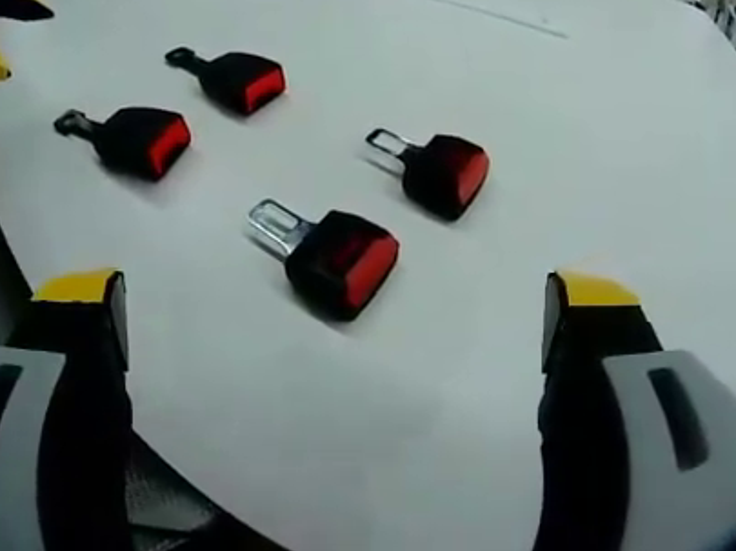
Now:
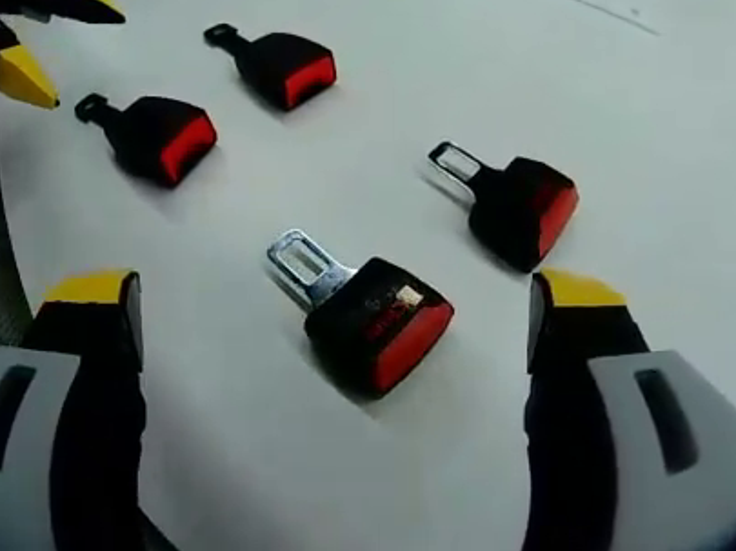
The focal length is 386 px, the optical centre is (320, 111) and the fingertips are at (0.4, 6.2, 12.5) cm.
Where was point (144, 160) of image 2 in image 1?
[130, 159]
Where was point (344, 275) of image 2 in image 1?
[310, 226]
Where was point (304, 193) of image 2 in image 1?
[268, 175]
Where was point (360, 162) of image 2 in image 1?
[311, 149]
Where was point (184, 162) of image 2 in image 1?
[167, 158]
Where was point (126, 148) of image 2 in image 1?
[109, 151]
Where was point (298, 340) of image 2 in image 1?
[277, 283]
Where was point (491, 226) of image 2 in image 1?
[419, 187]
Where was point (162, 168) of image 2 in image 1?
[149, 162]
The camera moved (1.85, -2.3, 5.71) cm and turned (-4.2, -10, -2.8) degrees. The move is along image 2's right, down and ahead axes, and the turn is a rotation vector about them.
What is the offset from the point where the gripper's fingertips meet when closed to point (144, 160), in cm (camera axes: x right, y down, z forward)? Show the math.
In image 1: (130, 159)
Lens distortion: noticeable, but triangulation still works here
With the camera's turn undone = (130, 159) rotated by (4.2, 10, 2.8) degrees = (207, 121)
Disparity in x = 207 - 144 = 63 px
Pixels from centre = 207 - 320 = -113 px
Depth = (focal length * move right - pixels from centre * move ahead) / disparity = (386 * 1.85 - (-113) * 5.71) / 63 = (714.1 - (-645.23)) / 63 = 1359.33 / 63 = 21.6 cm
Right of the camera ~ -10.7 cm
Down from the camera ~ 3.0 cm
Offset = (right, down, depth) - fingertips = (-10.7, 3.0, 21.6) - (0.4, 6.2, 12.5) = (-11.1, -3.2, 9.1) cm
If I closed now, would that point be between the fingertips? no
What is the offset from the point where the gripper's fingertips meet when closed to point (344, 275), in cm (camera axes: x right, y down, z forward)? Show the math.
In image 1: (310, 226)
Lens distortion: too large to triangulate
Depth by eye ~ 17.0 cm
Right of the camera ~ 1.1 cm
Down from the camera ~ 7.7 cm
Offset = (right, down, depth) - fingertips = (1.1, 7.7, 17.0) - (0.4, 6.2, 12.5) = (0.7, 1.5, 4.5) cm
If I closed now, would that point be between the fingertips? no
